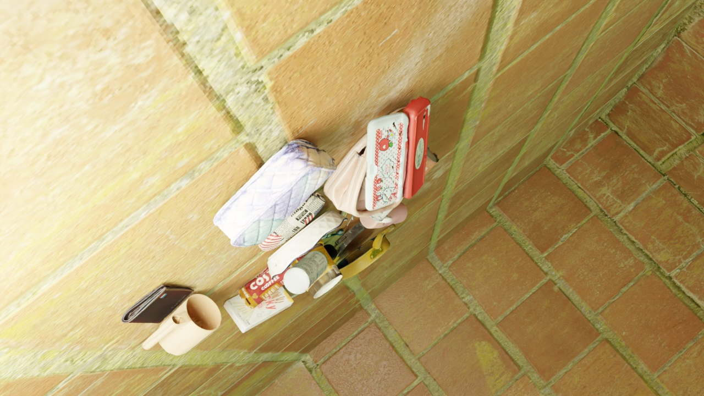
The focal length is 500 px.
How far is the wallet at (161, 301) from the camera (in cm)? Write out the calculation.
Opposite edges: (122, 321), (192, 289)
Actual size ≈ 14.2 cm
Size in pixels = √((192 - 122)² + (321 - 289)²) = 77 px
Distance = focal length · actual size / size in pixels = 500 · 14.2 / 77 = 92.2 cm
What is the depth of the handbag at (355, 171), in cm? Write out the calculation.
Opposite edges: (348, 151), (383, 217)
Actual size ≈ 15.0 cm
Size in pixels = √((383 - 348)² + (217 - 151)²) = 75 px
Distance = focal length · actual size / size in pixels = 500 · 15.0 / 75 = 100.0 cm
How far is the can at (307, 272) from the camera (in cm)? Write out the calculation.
Opposite edges: (286, 289), (325, 256)
Actual size ≈ 11.3 cm
Size in pixels = √((325 - 286)² + (289 - 256)²) = 51 px
Distance = focal length · actual size / size in pixels = 500 · 11.3 / 51 = 110.8 cm
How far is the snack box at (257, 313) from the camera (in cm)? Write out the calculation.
Opposite edges: (231, 318), (284, 288)
Actual size ≈ 14.8 cm
Size in pixels = √((284 - 231)² + (318 - 288)²) = 61 px
Distance = focal length · actual size / size in pixels = 500 · 14.8 / 61 = 121.3 cm
